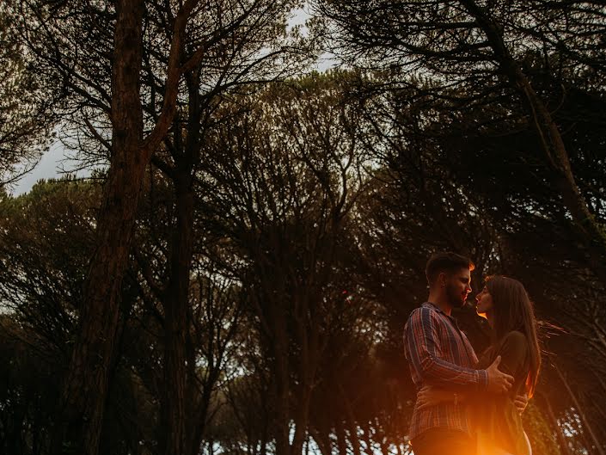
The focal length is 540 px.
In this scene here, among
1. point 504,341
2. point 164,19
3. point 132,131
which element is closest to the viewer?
point 504,341

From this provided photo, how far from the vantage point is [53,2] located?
6.72 metres

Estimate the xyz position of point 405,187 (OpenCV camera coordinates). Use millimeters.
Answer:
(1826, -704, 9503)

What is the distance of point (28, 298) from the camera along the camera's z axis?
15.8m

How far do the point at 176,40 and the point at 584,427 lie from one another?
12.6 metres

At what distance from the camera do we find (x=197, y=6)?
8.49 metres

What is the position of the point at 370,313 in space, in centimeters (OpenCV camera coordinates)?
(200, 255, 1585)

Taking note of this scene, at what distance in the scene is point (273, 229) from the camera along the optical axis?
11.1 metres

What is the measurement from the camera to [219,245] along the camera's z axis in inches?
521

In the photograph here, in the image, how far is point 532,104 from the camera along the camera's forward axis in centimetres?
559

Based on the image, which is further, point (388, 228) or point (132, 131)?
point (388, 228)

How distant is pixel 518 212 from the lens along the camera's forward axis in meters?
9.63

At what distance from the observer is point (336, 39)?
23.1ft

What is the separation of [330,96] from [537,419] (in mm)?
7356

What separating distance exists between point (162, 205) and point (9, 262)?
707 centimetres

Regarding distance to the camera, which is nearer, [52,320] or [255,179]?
[255,179]

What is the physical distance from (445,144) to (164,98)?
484 cm

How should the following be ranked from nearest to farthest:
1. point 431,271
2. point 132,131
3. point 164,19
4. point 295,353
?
1. point 431,271
2. point 132,131
3. point 164,19
4. point 295,353

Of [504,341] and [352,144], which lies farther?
[352,144]

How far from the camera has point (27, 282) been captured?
51.7 feet

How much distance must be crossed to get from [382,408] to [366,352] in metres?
3.24

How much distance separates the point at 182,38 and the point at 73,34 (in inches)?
125

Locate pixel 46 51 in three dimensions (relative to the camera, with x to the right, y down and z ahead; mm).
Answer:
(-3974, -2737, 8445)
